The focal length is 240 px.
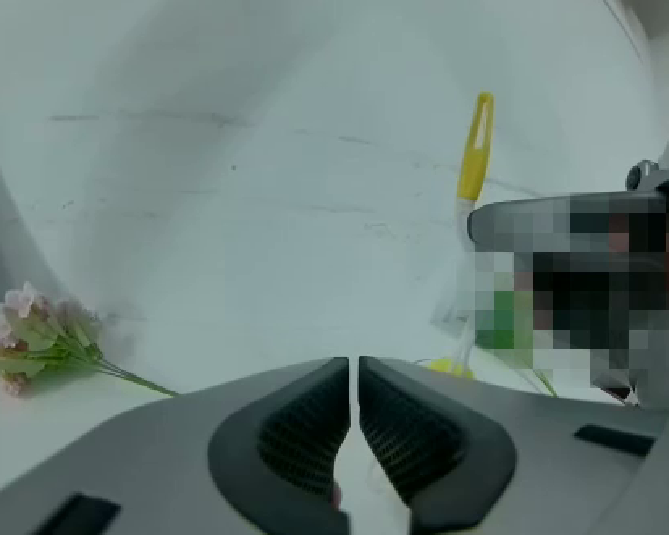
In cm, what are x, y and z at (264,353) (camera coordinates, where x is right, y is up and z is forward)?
(-12.6, -15.5, 42.8)

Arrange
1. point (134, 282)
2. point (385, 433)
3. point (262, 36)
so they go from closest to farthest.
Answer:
point (385, 433) < point (262, 36) < point (134, 282)

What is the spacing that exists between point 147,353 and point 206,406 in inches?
17.36

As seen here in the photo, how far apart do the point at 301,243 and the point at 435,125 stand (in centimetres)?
31.5

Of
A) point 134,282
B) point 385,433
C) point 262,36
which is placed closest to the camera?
point 385,433

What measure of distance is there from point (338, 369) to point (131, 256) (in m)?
0.391

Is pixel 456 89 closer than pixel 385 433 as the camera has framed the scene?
No

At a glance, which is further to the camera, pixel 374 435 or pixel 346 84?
pixel 346 84

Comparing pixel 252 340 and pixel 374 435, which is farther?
pixel 252 340

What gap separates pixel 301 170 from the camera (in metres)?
0.346

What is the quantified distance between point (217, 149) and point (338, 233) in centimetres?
22.3

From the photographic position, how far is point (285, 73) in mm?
292

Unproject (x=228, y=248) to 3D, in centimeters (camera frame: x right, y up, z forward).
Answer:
(-16.1, 2.7, 35.8)

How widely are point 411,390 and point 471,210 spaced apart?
0.121 metres

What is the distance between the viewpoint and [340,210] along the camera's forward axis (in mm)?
379

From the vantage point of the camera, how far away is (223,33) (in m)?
0.249

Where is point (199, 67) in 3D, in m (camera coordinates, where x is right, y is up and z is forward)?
(-0.202, 0.280, 0.261)

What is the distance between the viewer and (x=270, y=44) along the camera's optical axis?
27.1cm

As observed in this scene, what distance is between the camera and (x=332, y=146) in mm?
344

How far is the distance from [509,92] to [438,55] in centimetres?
20.5

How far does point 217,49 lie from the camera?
25.7 cm

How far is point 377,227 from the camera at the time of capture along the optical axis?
403 millimetres

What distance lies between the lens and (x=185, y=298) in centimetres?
36.5
